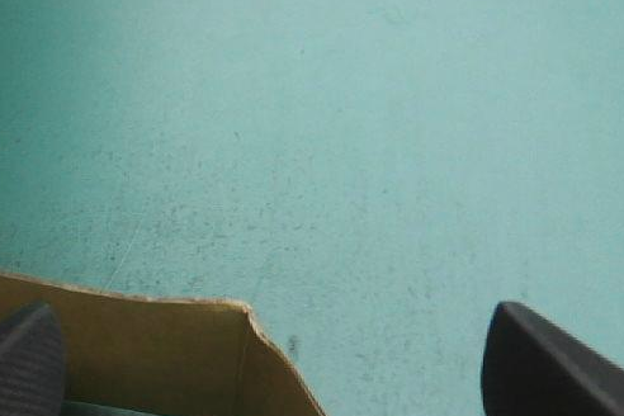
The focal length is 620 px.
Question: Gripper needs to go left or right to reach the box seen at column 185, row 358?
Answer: Left.

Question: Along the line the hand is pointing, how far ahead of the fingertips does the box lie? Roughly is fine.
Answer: 13 centimeters.

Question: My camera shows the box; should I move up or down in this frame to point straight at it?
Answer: Down.

